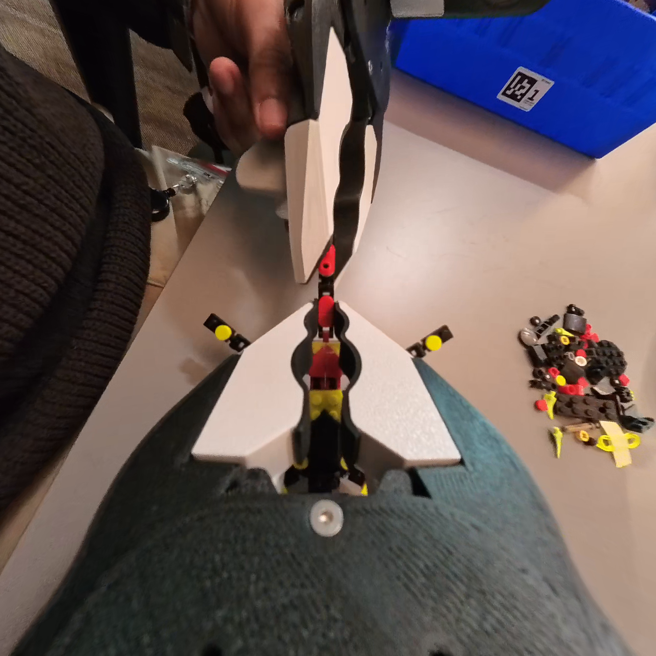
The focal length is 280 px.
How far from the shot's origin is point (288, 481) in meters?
0.154

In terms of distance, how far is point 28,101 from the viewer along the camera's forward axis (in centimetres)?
11.7

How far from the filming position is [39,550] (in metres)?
0.130

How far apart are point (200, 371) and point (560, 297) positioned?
0.307 meters

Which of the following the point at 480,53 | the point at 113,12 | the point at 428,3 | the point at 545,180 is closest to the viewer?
the point at 428,3

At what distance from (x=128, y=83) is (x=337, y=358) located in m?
0.380

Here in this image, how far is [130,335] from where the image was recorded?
188 mm

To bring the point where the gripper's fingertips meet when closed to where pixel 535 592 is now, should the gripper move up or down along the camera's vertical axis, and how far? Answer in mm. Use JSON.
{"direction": "down", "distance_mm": 54}

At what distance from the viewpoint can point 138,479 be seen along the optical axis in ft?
0.194

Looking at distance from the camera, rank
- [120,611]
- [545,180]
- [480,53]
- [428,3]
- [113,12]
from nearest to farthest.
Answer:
[120,611] → [428,3] → [113,12] → [480,53] → [545,180]

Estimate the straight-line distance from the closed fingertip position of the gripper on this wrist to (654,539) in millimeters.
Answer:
293

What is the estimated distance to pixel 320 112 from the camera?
0.111m

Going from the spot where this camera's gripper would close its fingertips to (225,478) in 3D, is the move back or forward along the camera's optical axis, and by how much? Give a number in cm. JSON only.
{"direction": "back", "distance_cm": 9.3}

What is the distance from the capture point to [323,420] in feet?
0.409

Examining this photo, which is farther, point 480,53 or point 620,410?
point 480,53

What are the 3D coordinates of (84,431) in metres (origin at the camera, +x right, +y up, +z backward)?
(-0.131, -0.055, -0.148)

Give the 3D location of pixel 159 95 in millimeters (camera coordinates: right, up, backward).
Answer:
(-658, 908, -1077)

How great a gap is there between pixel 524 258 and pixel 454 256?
74mm

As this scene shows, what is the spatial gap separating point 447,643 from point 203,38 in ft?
0.817

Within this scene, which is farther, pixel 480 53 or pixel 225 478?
pixel 480 53

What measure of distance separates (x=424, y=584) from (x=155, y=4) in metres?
0.299

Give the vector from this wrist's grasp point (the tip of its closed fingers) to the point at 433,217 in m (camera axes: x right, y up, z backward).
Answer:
(0.095, 0.086, -0.095)

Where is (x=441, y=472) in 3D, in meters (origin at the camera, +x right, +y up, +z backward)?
(0.025, -0.032, -0.061)

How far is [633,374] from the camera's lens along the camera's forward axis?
24.2 centimetres

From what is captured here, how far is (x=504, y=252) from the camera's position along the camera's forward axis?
25.3 centimetres

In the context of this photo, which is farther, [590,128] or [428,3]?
[590,128]

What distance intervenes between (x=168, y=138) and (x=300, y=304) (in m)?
1.221
